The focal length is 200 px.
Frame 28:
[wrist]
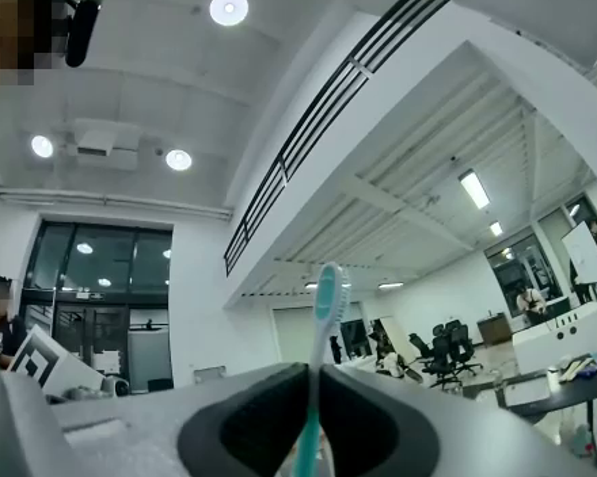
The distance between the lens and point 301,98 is 292 centimetres.
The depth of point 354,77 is 173 centimetres.
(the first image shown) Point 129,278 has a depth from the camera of 390 centimetres.
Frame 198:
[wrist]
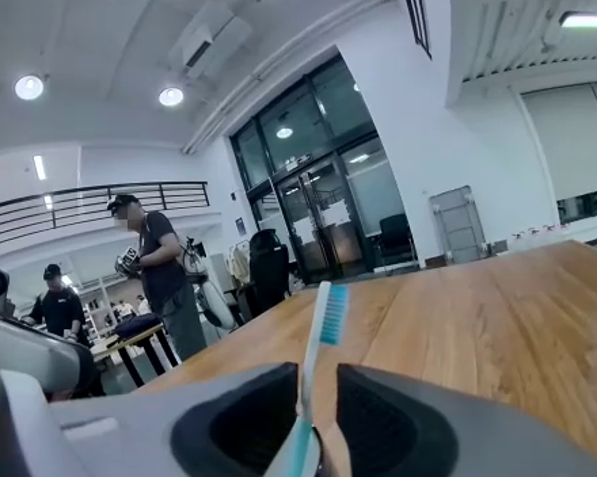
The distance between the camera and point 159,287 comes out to 116 centimetres.
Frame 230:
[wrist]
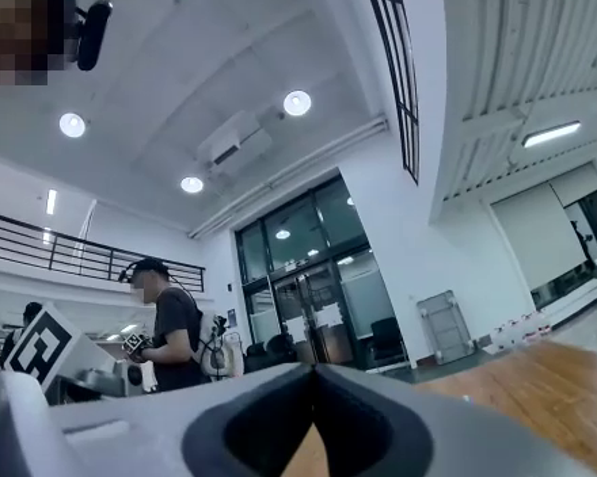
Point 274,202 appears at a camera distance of 539 centimetres.
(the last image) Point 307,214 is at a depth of 517 centimetres.
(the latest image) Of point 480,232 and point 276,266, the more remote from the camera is point 276,266.
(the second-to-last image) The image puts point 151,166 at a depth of 469 centimetres.
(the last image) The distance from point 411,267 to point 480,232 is 145 centimetres.
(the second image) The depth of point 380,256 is 384 centimetres.
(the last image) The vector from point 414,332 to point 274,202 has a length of 440 centimetres.
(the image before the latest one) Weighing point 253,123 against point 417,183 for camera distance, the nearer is point 417,183.
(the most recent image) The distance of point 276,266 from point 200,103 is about 423 centimetres.
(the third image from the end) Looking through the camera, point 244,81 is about 369 centimetres away.
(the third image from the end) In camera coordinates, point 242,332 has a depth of 431 centimetres.
